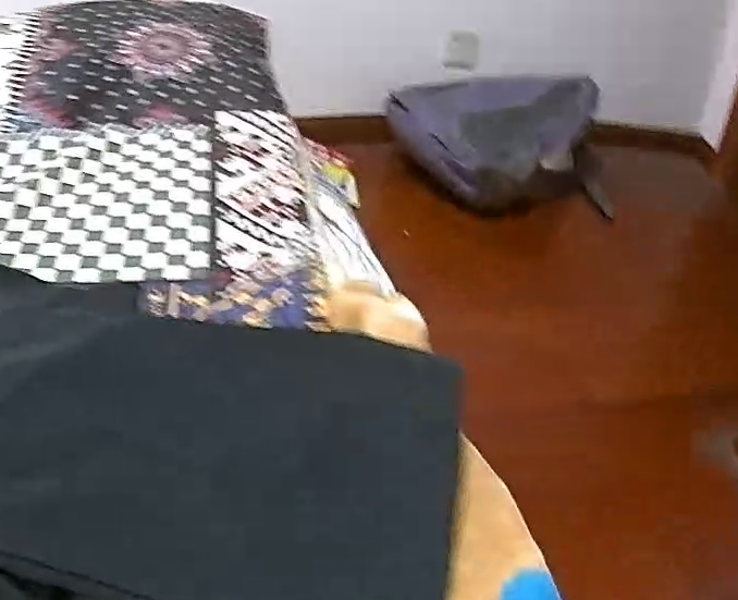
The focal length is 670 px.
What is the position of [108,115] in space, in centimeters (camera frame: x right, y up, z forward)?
(-21.9, 17.3, 55.4)

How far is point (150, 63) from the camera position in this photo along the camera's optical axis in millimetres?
600

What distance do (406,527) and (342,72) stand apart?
143.3cm

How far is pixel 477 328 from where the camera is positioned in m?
1.162

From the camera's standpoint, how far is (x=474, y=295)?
4.021 feet

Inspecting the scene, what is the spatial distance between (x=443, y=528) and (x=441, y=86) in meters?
1.306

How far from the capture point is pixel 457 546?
254 mm

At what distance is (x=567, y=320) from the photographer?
1.213 m

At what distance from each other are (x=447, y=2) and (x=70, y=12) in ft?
3.404

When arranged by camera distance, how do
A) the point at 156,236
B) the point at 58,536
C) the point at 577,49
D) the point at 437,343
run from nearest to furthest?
the point at 58,536 → the point at 156,236 → the point at 437,343 → the point at 577,49

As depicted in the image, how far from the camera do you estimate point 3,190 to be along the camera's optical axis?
46.5 cm

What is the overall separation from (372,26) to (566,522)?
1112 millimetres

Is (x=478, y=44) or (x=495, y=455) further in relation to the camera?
(x=478, y=44)

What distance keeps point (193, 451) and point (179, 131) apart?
0.399 meters

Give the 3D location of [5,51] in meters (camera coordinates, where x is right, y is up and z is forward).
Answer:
(-0.335, 0.269, 0.569)

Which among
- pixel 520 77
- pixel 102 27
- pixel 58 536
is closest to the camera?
pixel 58 536

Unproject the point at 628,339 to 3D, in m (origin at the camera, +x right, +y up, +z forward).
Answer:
(0.492, -0.049, 1.206)

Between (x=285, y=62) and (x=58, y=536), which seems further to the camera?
(x=285, y=62)

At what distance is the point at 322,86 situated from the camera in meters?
1.530

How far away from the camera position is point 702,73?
1725mm

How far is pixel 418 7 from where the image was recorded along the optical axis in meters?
1.451

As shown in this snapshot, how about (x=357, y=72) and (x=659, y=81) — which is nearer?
(x=357, y=72)

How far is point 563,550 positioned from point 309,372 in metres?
0.735
